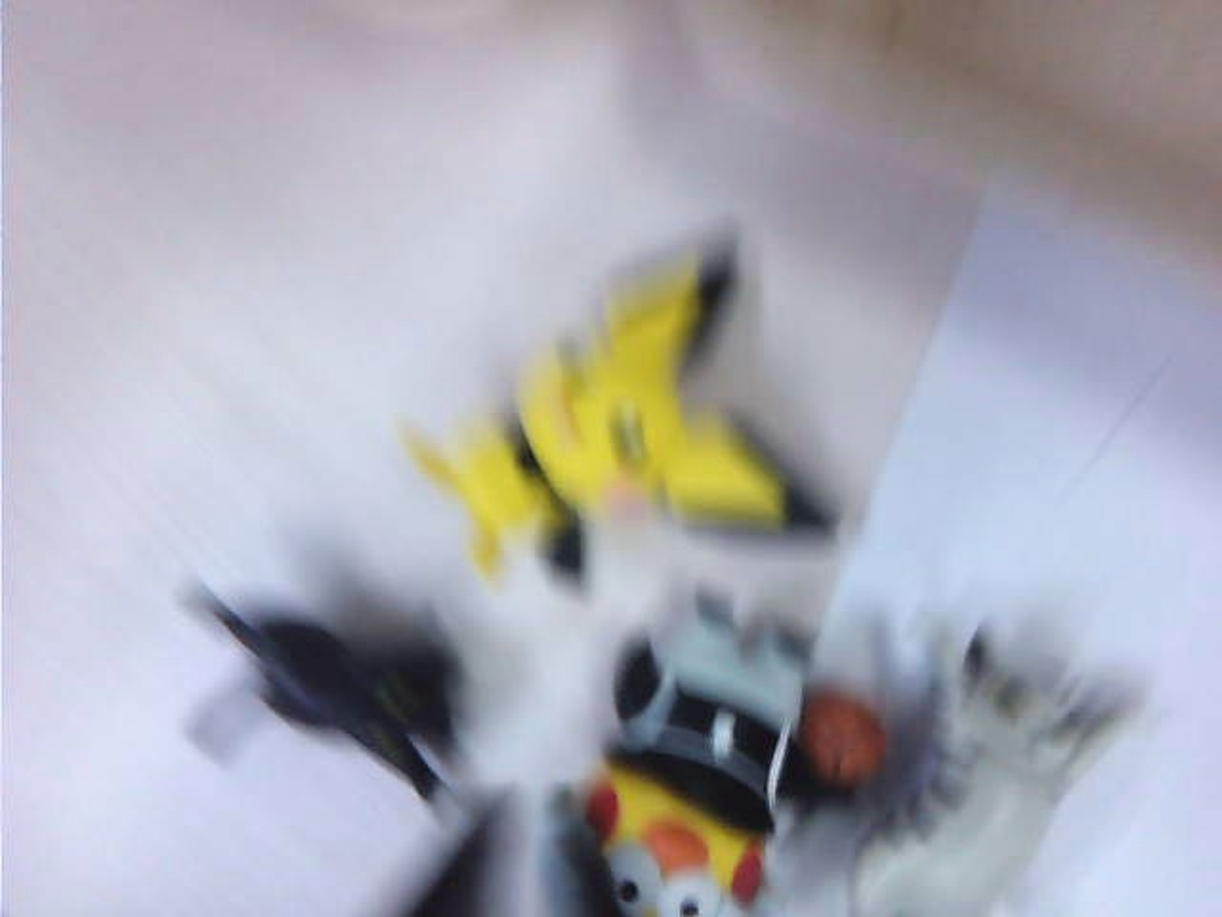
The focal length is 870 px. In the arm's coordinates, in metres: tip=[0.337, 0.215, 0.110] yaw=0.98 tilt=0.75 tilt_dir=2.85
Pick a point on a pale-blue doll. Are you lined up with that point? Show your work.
Pale-blue doll: pixel (716, 755)
Where the gripper would land if lowered vertically: (657, 727)
Gap right in the picture ~ 0.010 m
Gap up in the picture ~ -0.004 m
Picture right, in the arm's axes = (cos(yaw), sin(yaw)) = (cos(0.98), sin(0.98)) = (0.557, 0.830)
Picture up, in the arm's axes = (-sin(yaw), cos(yaw)) = (-0.830, 0.557)
Move = gap right * picture right + gap up * picture up = 0.010 * (0.557, 0.830) + (-0.004) * (-0.830, 0.557) = (0.009, 0.006) m
Target = tip + move = (0.337, 0.215) + (0.009, 0.006) = (0.346, 0.221) m
Length of the move = sqrt(0.009**2 + 0.006**2) = 0.011 m
Lined up (within 0.02 m)? 0.011 < 0.02, so yes
